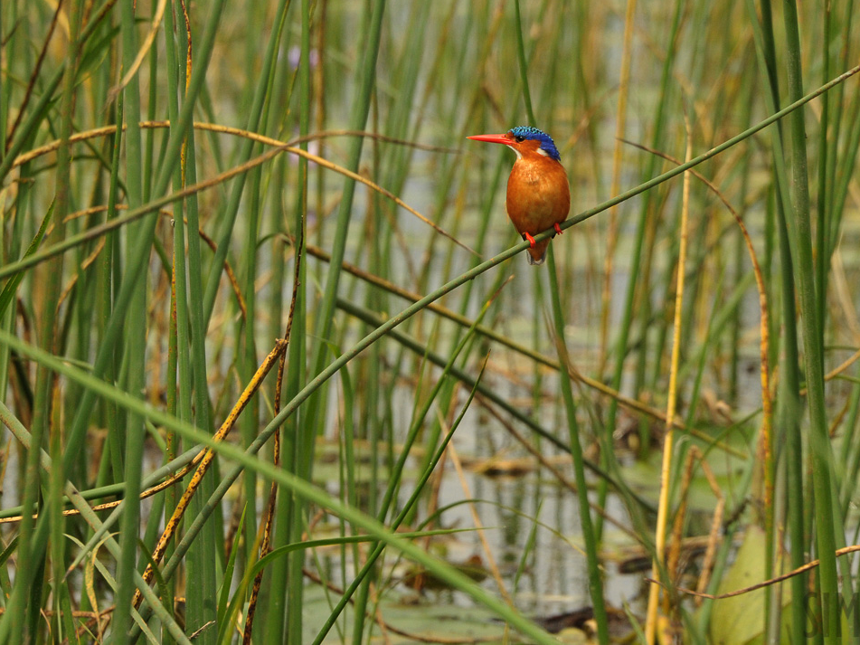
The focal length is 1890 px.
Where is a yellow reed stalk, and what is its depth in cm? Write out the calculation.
Pixel: (672, 405)
Endpoints: (649, 644), (688, 120)
Size in the image = √((688 - 649)² + (644 - 120)²) = 525 px
Real size ≈ 39.6 cm
Distance from the camera = focal length × real size / size in the image = 1890 × 39.6 / 525 = 142.6 cm
